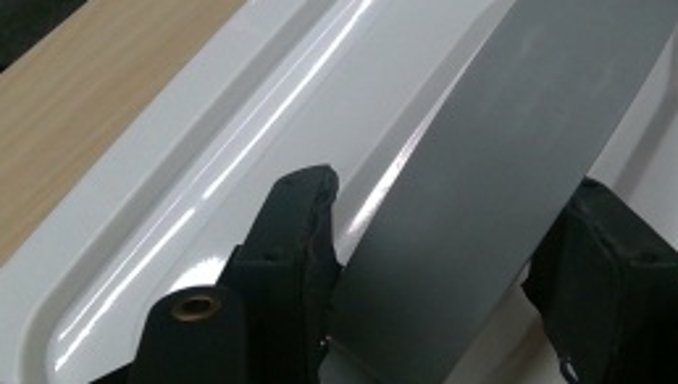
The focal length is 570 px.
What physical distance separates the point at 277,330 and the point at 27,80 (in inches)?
13.73

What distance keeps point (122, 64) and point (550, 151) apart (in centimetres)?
31.8

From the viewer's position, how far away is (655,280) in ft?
0.225

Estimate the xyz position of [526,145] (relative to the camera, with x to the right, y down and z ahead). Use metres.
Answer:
(0.030, -0.007, 0.090)

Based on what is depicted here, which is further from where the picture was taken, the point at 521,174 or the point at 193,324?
the point at 521,174

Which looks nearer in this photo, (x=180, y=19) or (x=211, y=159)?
(x=211, y=159)

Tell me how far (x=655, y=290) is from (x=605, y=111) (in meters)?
0.032

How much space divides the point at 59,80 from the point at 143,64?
0.176ft

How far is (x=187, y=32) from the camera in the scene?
0.353 meters

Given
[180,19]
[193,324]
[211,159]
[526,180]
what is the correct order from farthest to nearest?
[180,19], [211,159], [526,180], [193,324]

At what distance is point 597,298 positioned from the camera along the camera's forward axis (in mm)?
77

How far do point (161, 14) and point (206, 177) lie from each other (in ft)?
0.681

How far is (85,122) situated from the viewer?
338 mm

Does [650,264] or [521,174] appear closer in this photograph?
[650,264]

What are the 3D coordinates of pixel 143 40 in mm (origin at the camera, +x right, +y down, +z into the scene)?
(-119, -93, 358)

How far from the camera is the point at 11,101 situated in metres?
0.358

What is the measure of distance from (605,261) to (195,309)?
0.054 metres

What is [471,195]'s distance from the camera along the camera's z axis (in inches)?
3.59

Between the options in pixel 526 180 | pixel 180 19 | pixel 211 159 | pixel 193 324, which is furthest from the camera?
pixel 180 19

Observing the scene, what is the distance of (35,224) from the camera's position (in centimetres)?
31.2

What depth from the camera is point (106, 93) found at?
345 millimetres

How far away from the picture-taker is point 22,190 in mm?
325

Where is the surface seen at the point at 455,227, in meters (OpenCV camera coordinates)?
(0.019, 0.006, 0.091)
